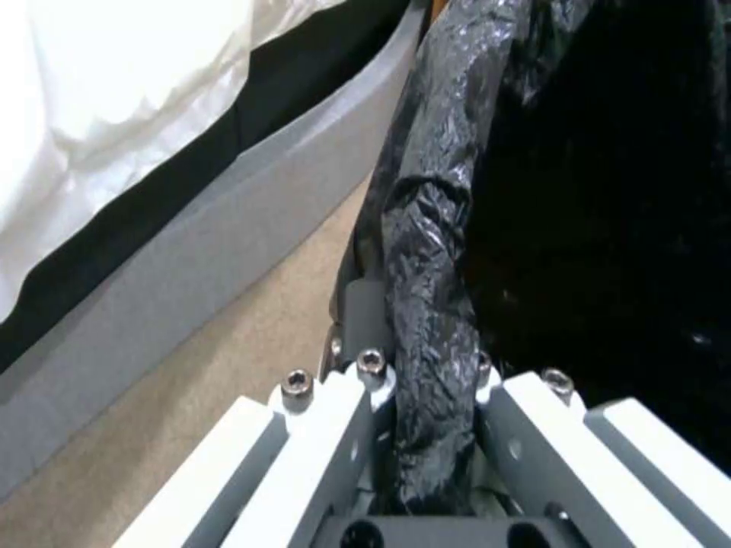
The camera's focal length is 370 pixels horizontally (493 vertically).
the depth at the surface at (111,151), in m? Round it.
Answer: About 0.32 m.
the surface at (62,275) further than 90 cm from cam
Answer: No
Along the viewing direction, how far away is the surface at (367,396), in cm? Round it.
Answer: Close to 9 cm.
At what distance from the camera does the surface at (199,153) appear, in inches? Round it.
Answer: The depth is 19 in.
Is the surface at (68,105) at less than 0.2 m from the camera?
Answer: No
